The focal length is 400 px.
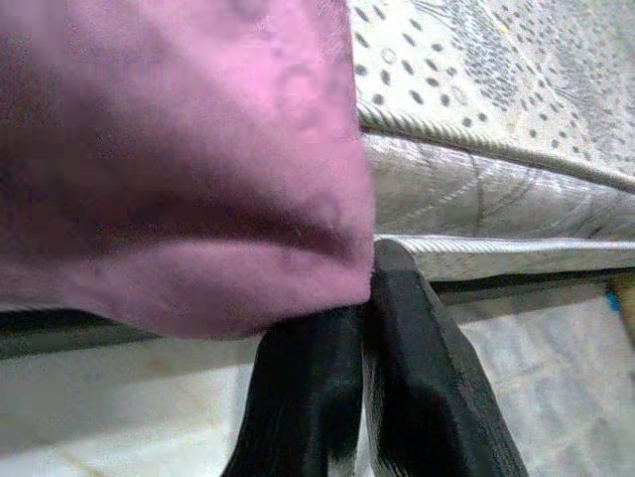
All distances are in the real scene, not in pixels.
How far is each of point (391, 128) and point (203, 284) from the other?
15.7cm

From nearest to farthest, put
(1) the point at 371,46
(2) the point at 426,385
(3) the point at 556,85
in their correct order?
(2) the point at 426,385 < (1) the point at 371,46 < (3) the point at 556,85

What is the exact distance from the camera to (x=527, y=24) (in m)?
0.331

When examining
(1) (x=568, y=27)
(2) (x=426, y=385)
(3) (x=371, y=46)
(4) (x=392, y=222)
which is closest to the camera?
(2) (x=426, y=385)

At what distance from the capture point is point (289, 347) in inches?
2.39

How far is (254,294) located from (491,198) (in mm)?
236

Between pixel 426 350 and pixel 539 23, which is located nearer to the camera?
pixel 426 350

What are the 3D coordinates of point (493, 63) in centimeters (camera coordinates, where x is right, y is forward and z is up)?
(12.0, 27.7, 11.9)

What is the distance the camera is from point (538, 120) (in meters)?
0.289

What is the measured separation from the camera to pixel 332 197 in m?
0.067

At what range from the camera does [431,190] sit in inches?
9.12

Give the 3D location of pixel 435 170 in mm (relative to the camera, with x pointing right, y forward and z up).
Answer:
(63, 220, 36)

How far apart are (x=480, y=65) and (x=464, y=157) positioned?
83mm

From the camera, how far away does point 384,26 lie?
0.727 ft

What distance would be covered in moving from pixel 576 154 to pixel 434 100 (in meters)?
0.156

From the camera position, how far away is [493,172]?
247mm

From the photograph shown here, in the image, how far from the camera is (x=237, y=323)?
0.215 ft

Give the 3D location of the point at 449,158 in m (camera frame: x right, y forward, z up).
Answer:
(0.071, 0.220, 0.043)

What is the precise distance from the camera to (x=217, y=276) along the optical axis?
0.205 feet

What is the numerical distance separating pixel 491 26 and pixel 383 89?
0.154 metres

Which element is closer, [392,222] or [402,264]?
[402,264]

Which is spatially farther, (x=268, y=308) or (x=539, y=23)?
(x=539, y=23)

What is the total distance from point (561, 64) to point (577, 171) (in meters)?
0.110
